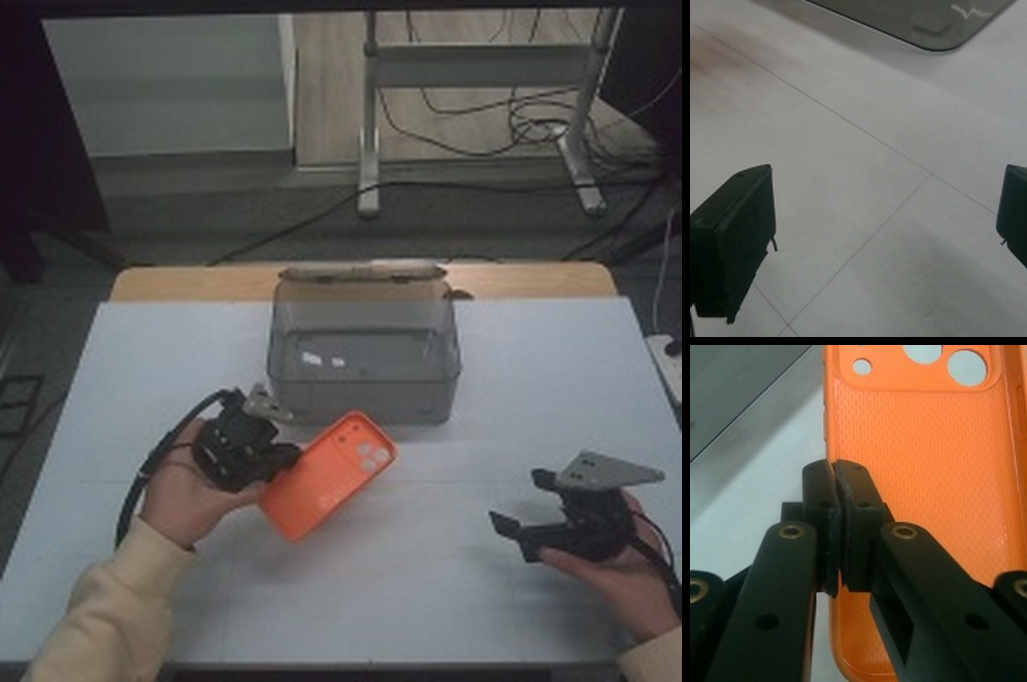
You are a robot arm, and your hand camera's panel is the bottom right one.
Input: 60 mm: is the case at x=935, y=485 farther than that from the camera?
Options: Yes | No
Output: Yes
Input: Depth-wise, which is further back, the spot at pixel x=909, y=430 or the spot at pixel x=794, y=495?
Options: the spot at pixel x=794, y=495 | the spot at pixel x=909, y=430
Output: the spot at pixel x=794, y=495
Input: please estimate depth for the spot at pixel x=734, y=505
Options: 175 mm | 702 mm | 442 mm | 278 mm
Output: 175 mm
Input: Which one is more distant from the lens: the spot at pixel x=713, y=386 or the spot at pixel x=989, y=541?
Options: the spot at pixel x=713, y=386 | the spot at pixel x=989, y=541
Output: the spot at pixel x=713, y=386
Input: Depth to the spot at pixel x=827, y=631, please.
Options: 166 mm | 317 mm
Output: 166 mm
Input: How far is the spot at pixel x=1021, y=412 from where the picture was taken?
Options: 120 mm | 175 mm | 82 mm
Output: 120 mm
